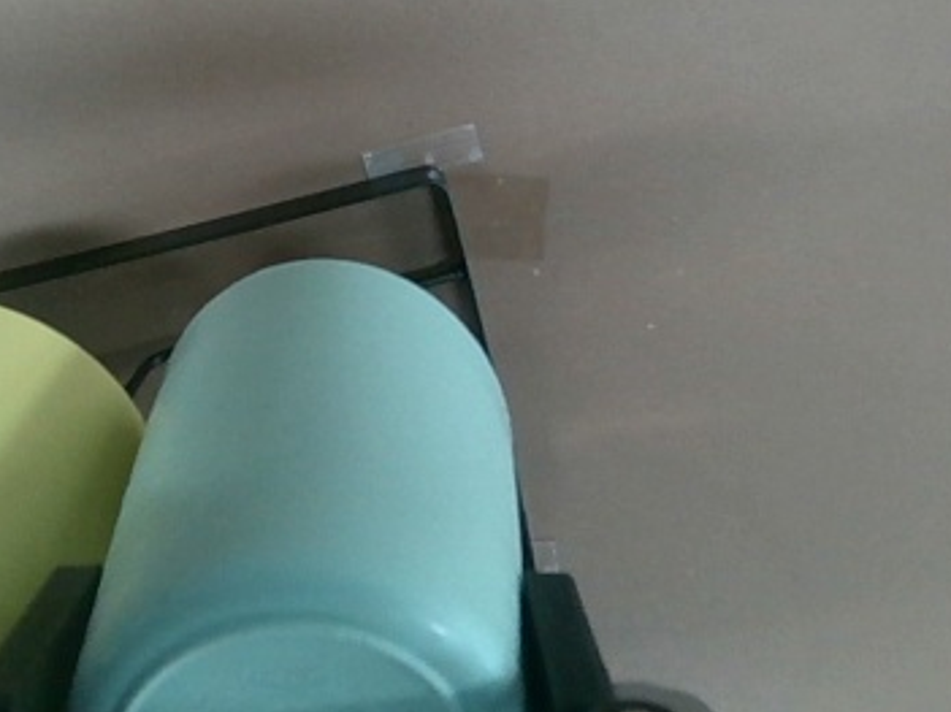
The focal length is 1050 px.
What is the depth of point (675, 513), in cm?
31.2
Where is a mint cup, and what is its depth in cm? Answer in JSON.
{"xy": [307, 591], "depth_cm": 12.3}
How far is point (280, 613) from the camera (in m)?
0.122
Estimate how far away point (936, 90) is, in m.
0.272
